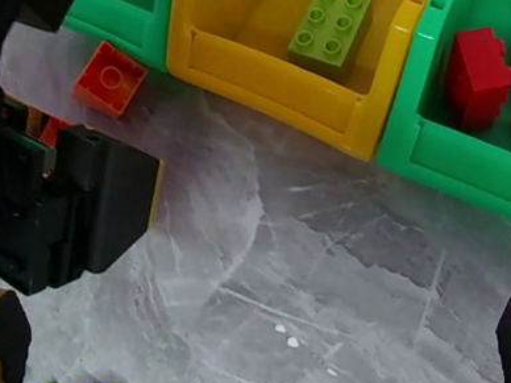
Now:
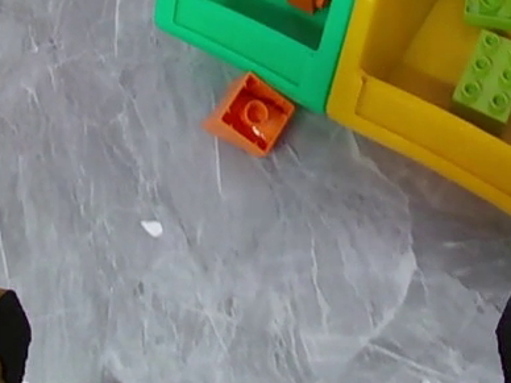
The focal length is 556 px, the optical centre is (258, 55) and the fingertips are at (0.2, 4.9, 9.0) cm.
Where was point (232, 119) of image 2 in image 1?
[89, 83]
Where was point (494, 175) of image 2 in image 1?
[319, 112]
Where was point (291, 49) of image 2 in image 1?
[132, 14]
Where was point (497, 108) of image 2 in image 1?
[330, 53]
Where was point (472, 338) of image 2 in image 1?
[323, 281]
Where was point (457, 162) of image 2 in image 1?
[288, 104]
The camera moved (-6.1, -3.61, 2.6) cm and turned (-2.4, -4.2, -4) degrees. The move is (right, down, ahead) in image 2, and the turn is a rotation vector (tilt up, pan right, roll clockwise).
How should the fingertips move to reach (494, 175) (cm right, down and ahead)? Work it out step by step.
In image 1: (319, 112)
Lens distortion: too large to triangulate
Estimated depth ≈ 22.8 cm
Right of the camera ≈ 10.6 cm
Down from the camera ≈ 5.4 cm
From the fingertips = (right, down, depth) − fingertips = (10.6, 5.4, 22.8) − (0.2, 4.9, 9.0) = (10.4, 0.5, 13.8) cm
Between the fingers? no
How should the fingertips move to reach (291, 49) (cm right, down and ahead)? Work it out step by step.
In image 1: (132, 14)
Lens distortion: small
With the camera's turn undone = (132, 14) rotated by (2.4, 4.2, 4) degrees = (178, -16)
Shift in x = 178 − 291 = -113 px
Pixels from centre = 178 − 258 = -80 px
Depth = (focal length × move right − pixels from centre × move ahead) ÷ shift = (556 × (-6.1) − (-80) × 2.6) ÷ (-113) = (-3391.6 − (-208)) ÷ (-113) = -3183.6 ÷ (-113) = 28.2 cm
Right of the camera = (x − centre x) × depth ÷ focal length = (291 − 258) × 28.2 ÷ 556 = 1.7 cm
Down from the camera = (y − centre y) × depth ÷ focal length = (49 − 55) × 28.2 ÷ 556 = -0.3 cm
From the fingertips = (right, down, depth) − fingertips = (1.7, -0.3, 28.2) − (0.2, 4.9, 9.0) = (1.5, -5.2, 19.2) cm
Between the fingers? no
